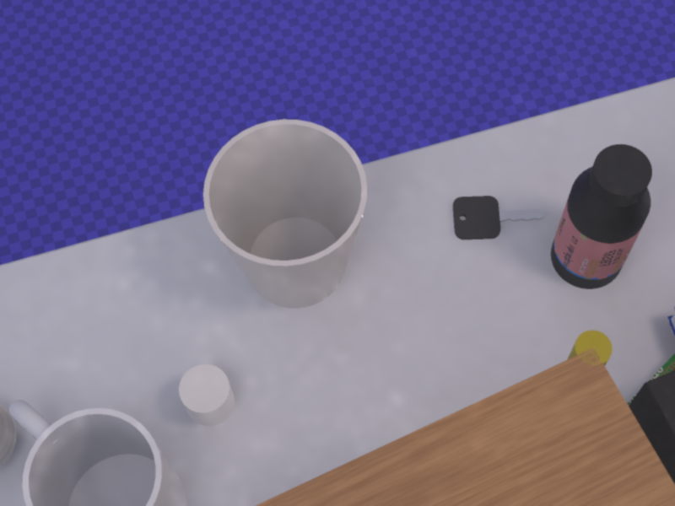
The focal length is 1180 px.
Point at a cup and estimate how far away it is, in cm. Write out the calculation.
Pixel: (287, 208)
Edge pixels: (243, 131), (342, 276)
Size in pixels = √((342 − 243)² + (276 − 131)²) = 176 px
True size ≈ 10.2 cm
Distance = focal length × true size ÷ size in pixels = 1180 × 10.2 ÷ 176 = 68.4 cm
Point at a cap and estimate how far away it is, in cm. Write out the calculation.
Pixel: (207, 395)
Edge pixels: (193, 367), (221, 422)
Size in pixels = √((221 − 193)² + (422 − 367)²) = 62 px
True size ≈ 3.6 cm
Distance = focal length × true size ÷ size in pixels = 1180 × 3.6 ÷ 62 = 68.5 cm
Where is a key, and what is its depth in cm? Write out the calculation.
Pixel: (485, 217)
Edge pixels: (453, 218), (544, 215)
Size in pixels = √((544 − 453)² + (218 − 215)²) = 91 px
True size ≈ 5.5 cm
Distance = focal length × true size ÷ size in pixels = 1180 × 5.5 ÷ 91 = 71.3 cm
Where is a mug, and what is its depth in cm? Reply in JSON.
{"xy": [94, 461], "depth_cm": 65.3}
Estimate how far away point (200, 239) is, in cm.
71.6
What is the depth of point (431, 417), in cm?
66.7
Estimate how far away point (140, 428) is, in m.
0.581
